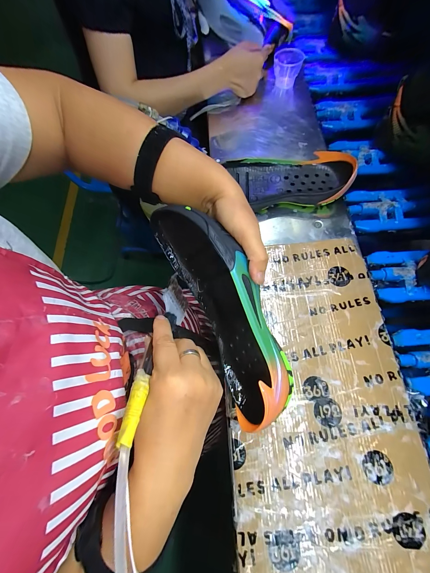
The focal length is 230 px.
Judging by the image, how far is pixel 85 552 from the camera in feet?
0.611

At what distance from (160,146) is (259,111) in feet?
1.361

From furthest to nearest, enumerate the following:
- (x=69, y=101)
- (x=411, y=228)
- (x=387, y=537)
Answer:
(x=411, y=228), (x=387, y=537), (x=69, y=101)

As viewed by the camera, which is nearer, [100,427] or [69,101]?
[100,427]

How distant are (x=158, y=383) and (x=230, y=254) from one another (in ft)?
0.421

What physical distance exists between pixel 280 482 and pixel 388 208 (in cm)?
49.4

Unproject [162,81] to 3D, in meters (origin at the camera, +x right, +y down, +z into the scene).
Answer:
(-0.103, -0.403, 0.453)

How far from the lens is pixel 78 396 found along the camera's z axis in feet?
0.566

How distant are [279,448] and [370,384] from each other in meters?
0.146

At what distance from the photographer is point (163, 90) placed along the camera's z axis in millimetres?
471

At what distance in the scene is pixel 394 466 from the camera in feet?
0.898

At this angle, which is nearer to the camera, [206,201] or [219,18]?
[206,201]

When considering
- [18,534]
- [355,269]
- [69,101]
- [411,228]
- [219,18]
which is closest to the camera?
[18,534]

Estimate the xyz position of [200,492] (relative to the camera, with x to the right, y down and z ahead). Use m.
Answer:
(-0.069, 0.953, 1.068)

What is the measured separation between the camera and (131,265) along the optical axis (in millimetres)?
1247

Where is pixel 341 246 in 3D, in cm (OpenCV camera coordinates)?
(20.9, -6.6, 38.1)

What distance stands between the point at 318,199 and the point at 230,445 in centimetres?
39.8

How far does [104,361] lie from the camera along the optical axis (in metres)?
0.202

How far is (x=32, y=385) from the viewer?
0.154m

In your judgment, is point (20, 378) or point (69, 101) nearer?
point (20, 378)

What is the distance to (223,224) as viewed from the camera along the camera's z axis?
0.747ft

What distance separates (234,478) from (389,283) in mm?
398

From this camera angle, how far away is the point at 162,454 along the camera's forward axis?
0.569ft
